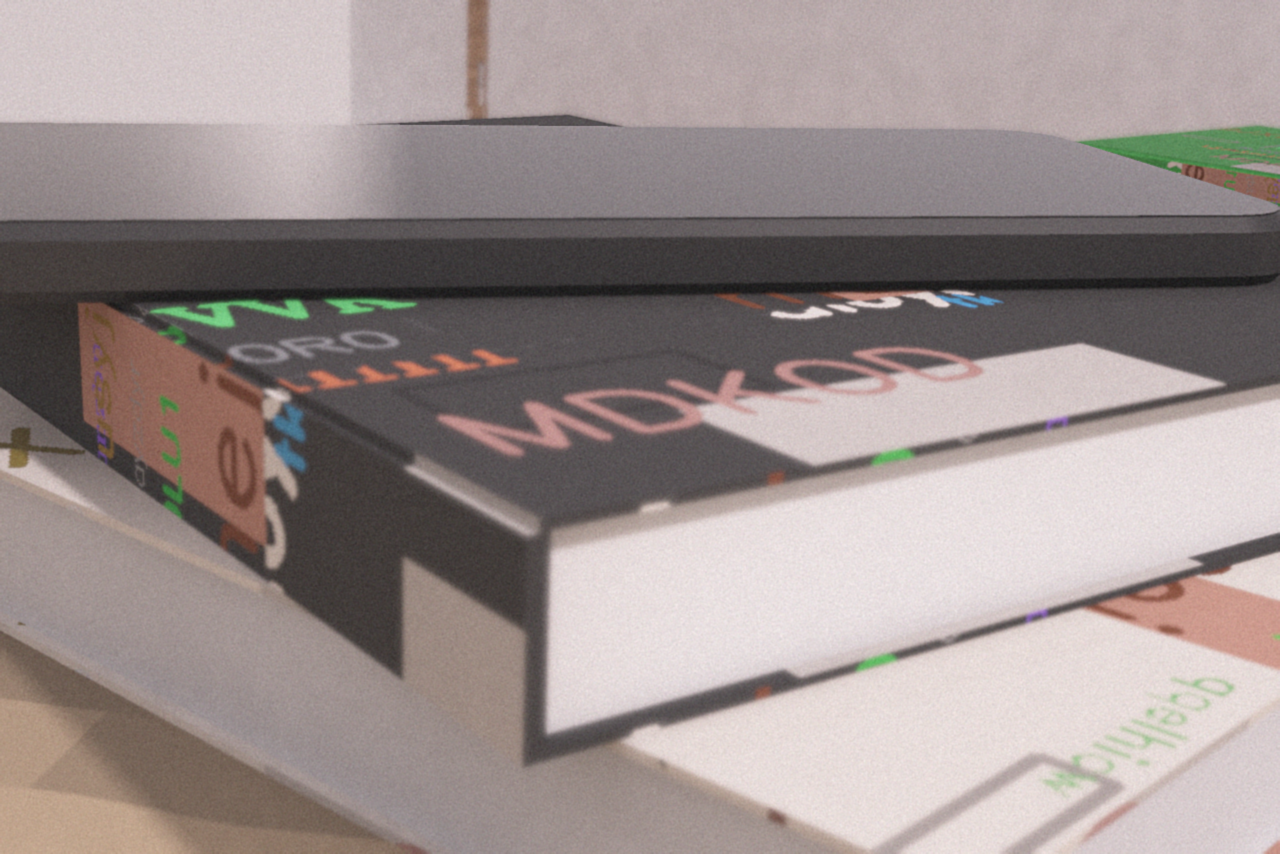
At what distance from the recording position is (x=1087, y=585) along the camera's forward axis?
167mm

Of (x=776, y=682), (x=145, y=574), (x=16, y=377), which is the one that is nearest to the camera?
(x=776, y=682)

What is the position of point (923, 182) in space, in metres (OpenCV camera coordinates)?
(0.034, -0.030, 0.225)

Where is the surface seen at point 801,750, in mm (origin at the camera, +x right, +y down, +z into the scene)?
(12, 24, 136)

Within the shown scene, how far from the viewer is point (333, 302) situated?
0.615 feet

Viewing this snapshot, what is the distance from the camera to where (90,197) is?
19.3cm

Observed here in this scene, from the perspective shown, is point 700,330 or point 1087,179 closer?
point 700,330

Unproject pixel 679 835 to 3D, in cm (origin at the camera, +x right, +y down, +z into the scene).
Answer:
(0.3, 3.0, 13.6)

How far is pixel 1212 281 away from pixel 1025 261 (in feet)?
0.078

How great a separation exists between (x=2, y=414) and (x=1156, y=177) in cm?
14.4

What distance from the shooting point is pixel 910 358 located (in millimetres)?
174

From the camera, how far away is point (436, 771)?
0.154 meters

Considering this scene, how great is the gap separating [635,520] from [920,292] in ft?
0.257

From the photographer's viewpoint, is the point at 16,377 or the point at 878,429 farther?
the point at 16,377

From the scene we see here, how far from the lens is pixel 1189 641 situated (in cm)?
15.8

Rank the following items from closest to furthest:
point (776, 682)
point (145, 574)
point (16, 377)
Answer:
point (776, 682), point (145, 574), point (16, 377)

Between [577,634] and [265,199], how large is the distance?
8.2cm

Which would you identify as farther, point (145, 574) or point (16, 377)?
point (16, 377)

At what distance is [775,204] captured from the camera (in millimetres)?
205

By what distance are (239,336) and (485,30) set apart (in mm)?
3502

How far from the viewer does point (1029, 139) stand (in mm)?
268

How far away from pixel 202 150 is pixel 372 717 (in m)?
0.096

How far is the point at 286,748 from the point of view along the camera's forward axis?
16.8cm
